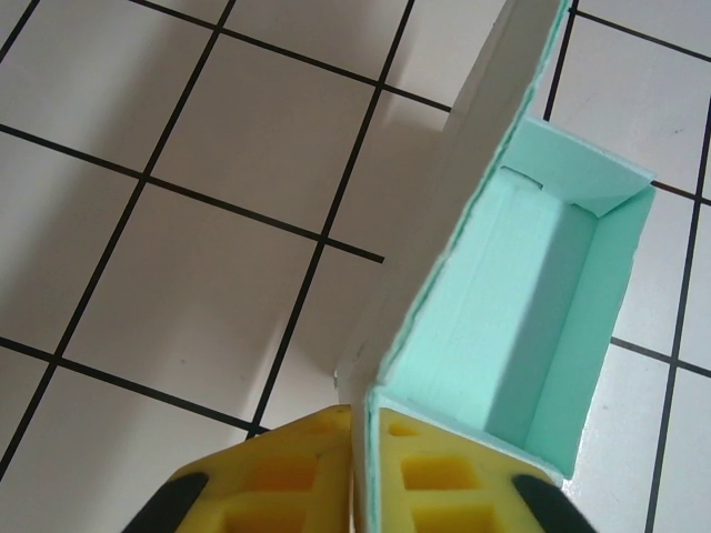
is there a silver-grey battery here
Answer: nope
Checking: how far is the box near <522, 323> from my camera right now, in m? Use a full sentence. If something is missing from the image, reply 'null'.
Answer: Along the camera's viewing axis, the box near <522, 323> is 0.228 m out.
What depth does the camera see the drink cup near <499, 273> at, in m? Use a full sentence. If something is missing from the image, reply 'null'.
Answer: null
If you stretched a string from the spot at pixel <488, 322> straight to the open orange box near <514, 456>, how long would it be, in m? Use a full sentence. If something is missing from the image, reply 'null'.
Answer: null
